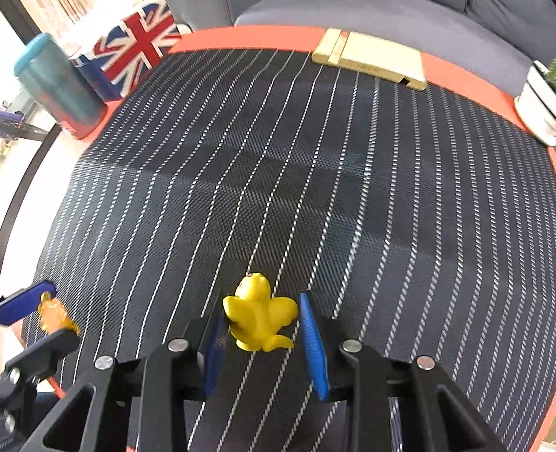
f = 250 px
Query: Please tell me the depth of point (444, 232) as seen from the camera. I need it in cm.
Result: 15.6
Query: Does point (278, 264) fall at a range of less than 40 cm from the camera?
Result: Yes
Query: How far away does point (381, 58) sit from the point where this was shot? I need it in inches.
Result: 8.5
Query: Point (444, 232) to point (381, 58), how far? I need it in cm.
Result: 20.0
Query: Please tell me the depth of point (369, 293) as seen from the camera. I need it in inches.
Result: 5.8
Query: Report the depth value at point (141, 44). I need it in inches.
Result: 9.5
